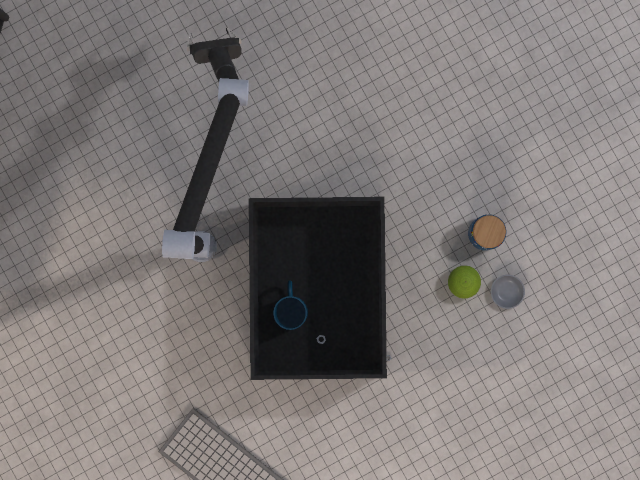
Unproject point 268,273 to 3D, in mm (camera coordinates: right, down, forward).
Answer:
(-120, 78, 3842)

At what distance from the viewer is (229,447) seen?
12.520ft

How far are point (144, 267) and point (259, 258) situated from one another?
0.886ft

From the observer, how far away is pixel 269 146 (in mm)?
3854

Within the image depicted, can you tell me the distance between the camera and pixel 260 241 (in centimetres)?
384.5

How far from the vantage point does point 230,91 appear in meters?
3.437

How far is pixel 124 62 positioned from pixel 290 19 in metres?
0.403

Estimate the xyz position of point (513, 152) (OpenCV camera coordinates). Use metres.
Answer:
(0.453, -0.205, 3.849)

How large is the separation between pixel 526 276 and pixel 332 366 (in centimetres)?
49.9

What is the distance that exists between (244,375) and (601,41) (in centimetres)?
114.4

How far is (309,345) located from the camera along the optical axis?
383.6 centimetres

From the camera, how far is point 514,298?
150.92 inches

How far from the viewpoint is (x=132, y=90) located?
3861 millimetres

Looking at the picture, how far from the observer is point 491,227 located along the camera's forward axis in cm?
373.2
